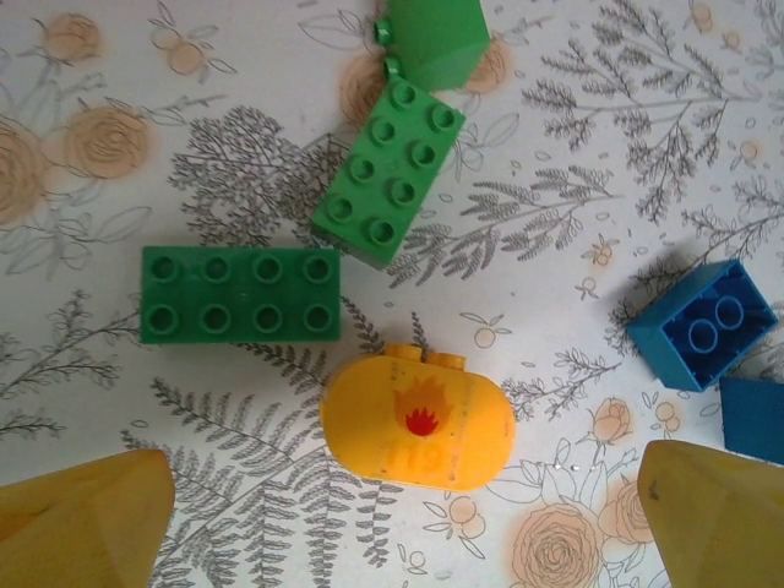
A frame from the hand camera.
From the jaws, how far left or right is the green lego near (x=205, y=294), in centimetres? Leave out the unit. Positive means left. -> +6.4
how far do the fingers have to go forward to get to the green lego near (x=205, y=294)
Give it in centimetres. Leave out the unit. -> 6.8
